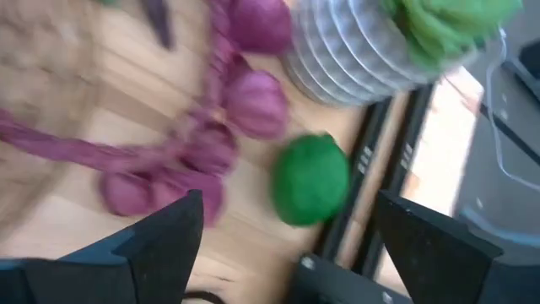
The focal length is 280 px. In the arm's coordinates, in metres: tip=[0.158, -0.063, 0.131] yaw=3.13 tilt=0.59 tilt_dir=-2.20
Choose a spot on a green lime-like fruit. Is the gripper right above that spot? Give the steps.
Green lime-like fruit: at (310, 174)
Spot straight below the gripper: (220, 190)
Offset right in the image ~ 0.060 m
Offset up in the image ~ 0.015 m
Image right, in the arm's axes = (cos(yaw), sin(yaw)) = (cos(3.13), sin(3.13)) = (-1.000, 0.012)
Image up, in the arm's axes = (-sin(yaw), cos(yaw)) = (-0.012, -1.000)
Move = offset right * image right + offset up * image up = 0.060 * (-1.000, 0.012) + 0.015 * (-0.012, -1.000) = (-0.060, -0.014) m
Target = tip + move = (0.158, -0.063) + (-0.060, -0.014) = (0.098, -0.077) m
Distance to move = sqrt((-0.060)**2 + (-0.014)**2) = 0.062 m
Lined up (within 0.02 m)? 0.062 >= 0.02, so no
